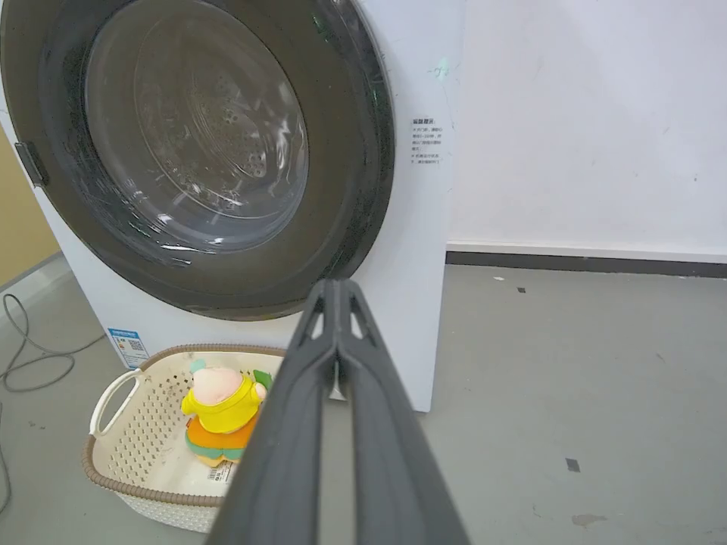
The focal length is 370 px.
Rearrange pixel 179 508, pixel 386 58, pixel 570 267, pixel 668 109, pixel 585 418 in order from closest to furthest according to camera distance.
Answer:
1. pixel 386 58
2. pixel 179 508
3. pixel 585 418
4. pixel 668 109
5. pixel 570 267

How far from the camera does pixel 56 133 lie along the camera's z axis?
43.6cm

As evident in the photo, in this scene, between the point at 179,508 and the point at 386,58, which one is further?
the point at 179,508

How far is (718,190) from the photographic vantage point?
866 mm

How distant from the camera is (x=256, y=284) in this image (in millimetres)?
501

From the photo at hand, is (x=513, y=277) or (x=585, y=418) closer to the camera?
(x=585, y=418)

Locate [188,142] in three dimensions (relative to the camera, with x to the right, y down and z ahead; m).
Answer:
(-0.239, -0.178, 0.485)

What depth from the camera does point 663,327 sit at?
83.4cm

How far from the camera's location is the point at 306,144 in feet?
1.320

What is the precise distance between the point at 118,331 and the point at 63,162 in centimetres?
34.5

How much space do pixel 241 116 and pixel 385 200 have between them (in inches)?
8.71

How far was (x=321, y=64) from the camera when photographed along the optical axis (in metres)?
0.344

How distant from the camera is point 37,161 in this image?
17.51 inches

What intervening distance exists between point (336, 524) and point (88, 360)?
0.686 m

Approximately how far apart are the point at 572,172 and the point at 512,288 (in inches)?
11.83

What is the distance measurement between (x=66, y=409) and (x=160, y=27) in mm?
737

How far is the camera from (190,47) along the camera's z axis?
405 mm

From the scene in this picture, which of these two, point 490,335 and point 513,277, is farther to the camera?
point 513,277

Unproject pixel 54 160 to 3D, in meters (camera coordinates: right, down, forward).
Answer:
(-0.411, -0.150, 0.449)

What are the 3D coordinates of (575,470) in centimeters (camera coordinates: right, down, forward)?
(32.1, 30.0, 58.1)

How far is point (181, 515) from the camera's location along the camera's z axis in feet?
1.460

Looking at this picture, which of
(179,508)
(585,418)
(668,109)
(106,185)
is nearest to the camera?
(179,508)

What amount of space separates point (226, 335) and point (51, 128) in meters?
0.384
